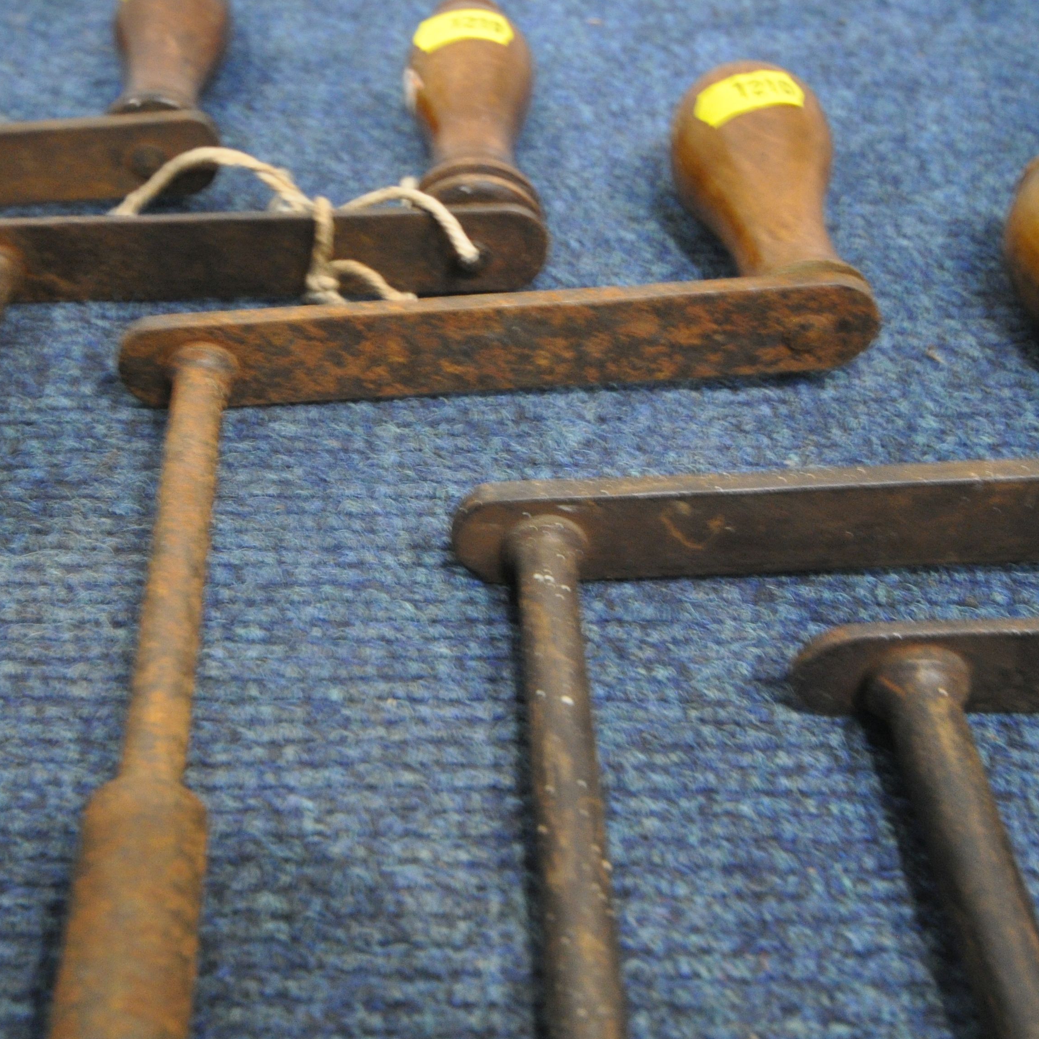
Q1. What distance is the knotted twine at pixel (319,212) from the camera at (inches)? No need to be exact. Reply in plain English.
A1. The knotted twine at pixel (319,212) is at a depth of 17 in.

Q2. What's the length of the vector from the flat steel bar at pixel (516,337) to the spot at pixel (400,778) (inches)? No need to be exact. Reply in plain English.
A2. Between the flat steel bar at pixel (516,337) and the spot at pixel (400,778), the distance is 5 in.

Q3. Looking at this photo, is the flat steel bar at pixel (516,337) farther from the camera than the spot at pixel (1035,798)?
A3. Yep.

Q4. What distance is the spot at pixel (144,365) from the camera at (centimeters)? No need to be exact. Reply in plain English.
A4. The camera sees the spot at pixel (144,365) at a depth of 42 cm.

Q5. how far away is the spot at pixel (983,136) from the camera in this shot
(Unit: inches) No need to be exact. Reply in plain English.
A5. From the viewpoint of this photo, the spot at pixel (983,136) is 20 in away.

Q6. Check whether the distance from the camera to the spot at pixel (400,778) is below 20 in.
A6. Yep.

